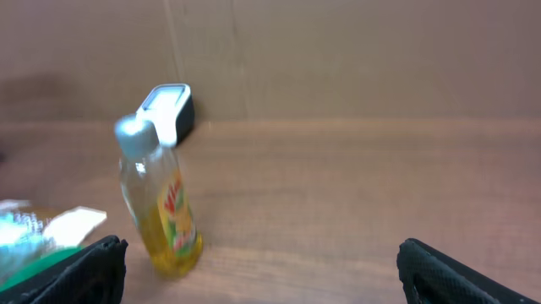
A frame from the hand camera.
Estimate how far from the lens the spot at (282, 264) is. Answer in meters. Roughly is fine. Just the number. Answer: 0.28
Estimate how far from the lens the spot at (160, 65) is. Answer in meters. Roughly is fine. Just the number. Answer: 0.62
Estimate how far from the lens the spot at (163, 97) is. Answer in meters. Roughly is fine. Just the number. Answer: 0.56
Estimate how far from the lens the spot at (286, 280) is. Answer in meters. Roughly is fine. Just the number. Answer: 0.27
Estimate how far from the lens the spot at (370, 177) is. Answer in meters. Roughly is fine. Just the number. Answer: 0.40
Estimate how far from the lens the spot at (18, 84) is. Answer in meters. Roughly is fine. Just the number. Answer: 0.72
